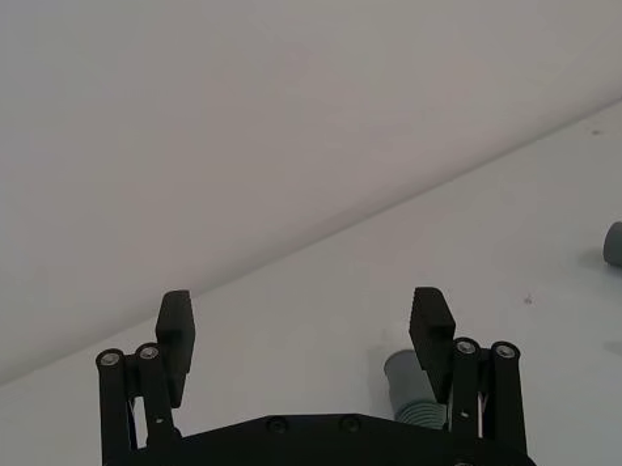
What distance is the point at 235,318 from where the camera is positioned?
1.272 ft

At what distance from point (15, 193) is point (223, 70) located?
0.165 meters

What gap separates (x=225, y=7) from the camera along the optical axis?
0.346 meters

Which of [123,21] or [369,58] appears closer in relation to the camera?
[123,21]

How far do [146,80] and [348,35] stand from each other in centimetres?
15.9

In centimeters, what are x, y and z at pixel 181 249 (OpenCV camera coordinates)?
(-10.4, 1.3, 41.0)

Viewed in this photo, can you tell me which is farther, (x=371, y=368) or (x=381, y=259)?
(x=381, y=259)

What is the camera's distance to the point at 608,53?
545 mm

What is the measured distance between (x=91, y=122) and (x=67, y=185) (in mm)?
48

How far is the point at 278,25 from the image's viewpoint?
369 millimetres

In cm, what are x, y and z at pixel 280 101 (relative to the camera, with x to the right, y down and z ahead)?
(-2.3, -10.0, 39.6)

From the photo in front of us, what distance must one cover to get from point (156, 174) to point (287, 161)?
0.107 m

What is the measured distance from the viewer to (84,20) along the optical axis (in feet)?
1.013

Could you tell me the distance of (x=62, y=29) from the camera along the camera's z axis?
305mm

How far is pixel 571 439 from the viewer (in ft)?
0.823

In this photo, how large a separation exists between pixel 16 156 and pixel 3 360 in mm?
165

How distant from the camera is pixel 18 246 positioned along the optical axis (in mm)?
351

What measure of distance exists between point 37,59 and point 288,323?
237 mm

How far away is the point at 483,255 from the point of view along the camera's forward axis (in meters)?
0.389

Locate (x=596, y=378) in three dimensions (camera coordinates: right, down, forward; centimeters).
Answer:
(15.1, 7.8, 27.8)

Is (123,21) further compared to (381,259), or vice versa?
(381,259)
